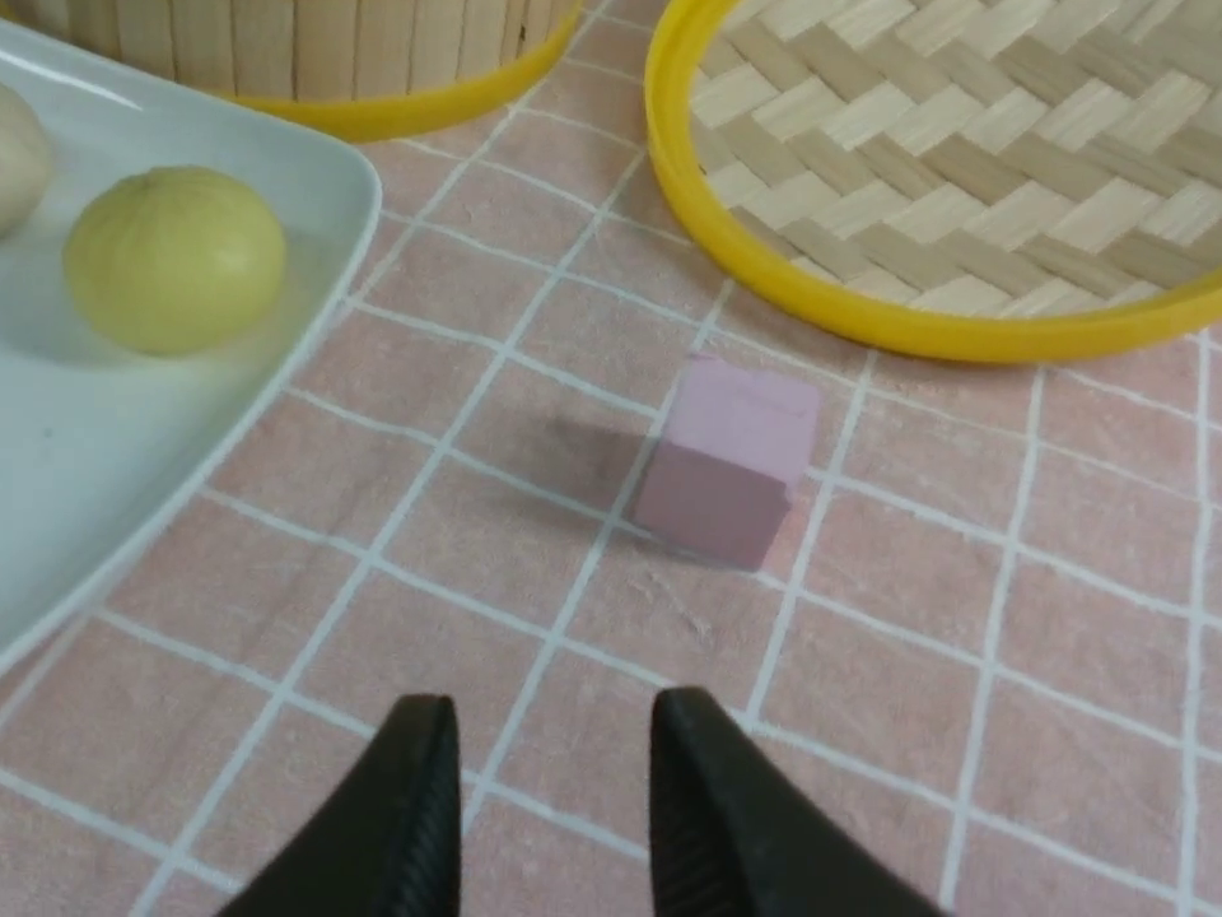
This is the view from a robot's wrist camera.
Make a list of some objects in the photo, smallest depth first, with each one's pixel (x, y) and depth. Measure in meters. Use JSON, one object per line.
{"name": "pink block", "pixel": [735, 447], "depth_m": 0.267}
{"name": "yellow-green ball", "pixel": [185, 259], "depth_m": 0.279}

